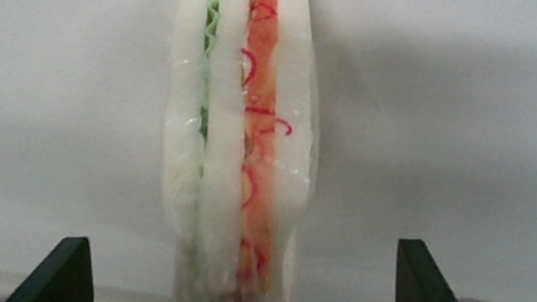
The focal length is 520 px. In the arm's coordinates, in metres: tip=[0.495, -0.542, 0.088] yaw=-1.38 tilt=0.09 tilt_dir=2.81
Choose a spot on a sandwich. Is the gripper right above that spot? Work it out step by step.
Sandwich: pixel (242, 153)
Going straight down, the gripper lands at: (248, 246)
Gap right in the picture ≈ -0.003 m
Gap up in the picture ≈ 0.027 m
Picture right, in the arm's axes = (cos(yaw), sin(yaw)) = (cos(-1.38), sin(-1.38)) = (0.190, -0.982)
Picture up, in the arm's axes = (-sin(yaw), cos(yaw)) = (0.982, 0.190)
Move = gap right × picture right + gap up × picture up = -0.003 × (0.190, -0.982) + 0.027 × (0.982, 0.190) = (0.026, 0.008) m
Target = tip + move = (0.495, -0.542) + (0.026, 0.008) = (0.521, -0.534) m
Distance to move = √(0.026² + 0.008²) = 0.027 m
Lined up (within 0.02 m)? 0.027 ≥ 0.02, so no
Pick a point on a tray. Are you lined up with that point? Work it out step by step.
Tray: pixel (498, 19)
Going straight down, the gripper lands at: (248, 246)
Gap right in the picture ≈ 0.101 m
Gap up in the picture ≈ 0.061 m
Picture right, in the arm's axes = (cos(yaw), sin(yaw)) = (cos(-1.38), sin(-1.38)) = (0.190, -0.982)
Picture up, in the arm's axes = (-sin(yaw), cos(yaw)) = (0.982, 0.190)
Move = gap right × picture right + gap up × picture up = 0.101 × (0.190, -0.982) + 0.061 × (0.982, 0.190) = (0.079, -0.088) m
Target = tip + move = (0.495, -0.542) + (0.079, -0.088) = (0.574, -0.630) m
Distance to move = √(0.079² + (-0.088)²) = 0.118 m
Lined up (within 0.02 m)? 0.118 ≥ 0.02, so no
